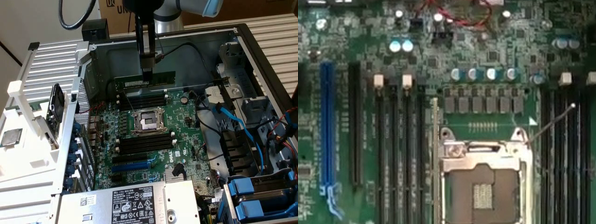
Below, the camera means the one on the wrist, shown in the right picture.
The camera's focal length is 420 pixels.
> What's the z-distance of pixel (321, 137) from the camera?
A. 12 inches
B. 38 inches
C. 21 inches
D. 67 inches
A.
> Along the viewing direction, how far away is the socket at pixel (486, 193)?
A. 6 inches
B. 13 inches
B.
> How far back from the lens is pixel (358, 60)?
A. 26 inches
B. 12 inches
B.
> Along the viewing direction, how far away is pixel (338, 124)?
A. 12 inches
B. 8 inches
A.
